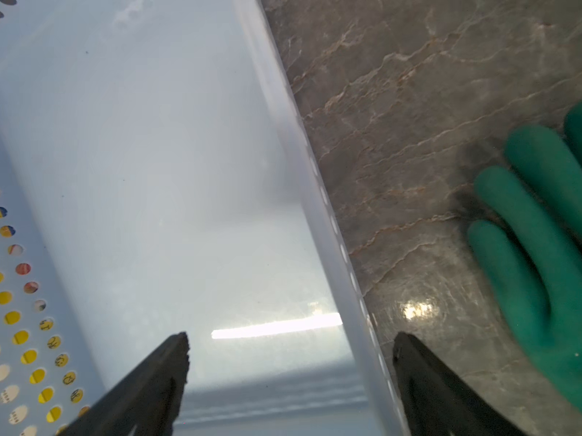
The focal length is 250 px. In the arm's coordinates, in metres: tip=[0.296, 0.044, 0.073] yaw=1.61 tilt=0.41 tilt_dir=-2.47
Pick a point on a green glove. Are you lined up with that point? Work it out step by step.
Green glove: pixel (561, 234)
Spot straight below the gripper: (312, 286)
Gap right in the picture ≈ 0.109 m
Gap up in the picture ≈ 0.042 m
Picture right, in the arm's axes = (cos(yaw), sin(yaw)) = (cos(1.61), sin(1.61)) = (-0.039, 0.999)
Picture up, in the arm's axes = (-sin(yaw), cos(yaw)) = (-0.999, -0.039)
Move = gap right × picture right + gap up × picture up = 0.109 × (-0.039, 0.999) + 0.042 × (-0.999, -0.039) = (-0.046, 0.107) m
New position = tip + move = (0.296, 0.044) + (-0.046, 0.107) = (0.250, 0.151) m
Length of the move = √((-0.046)² + 0.107²) = 0.116 m
Lined up (within 0.02 m)? 0.116 ≥ 0.02, so no
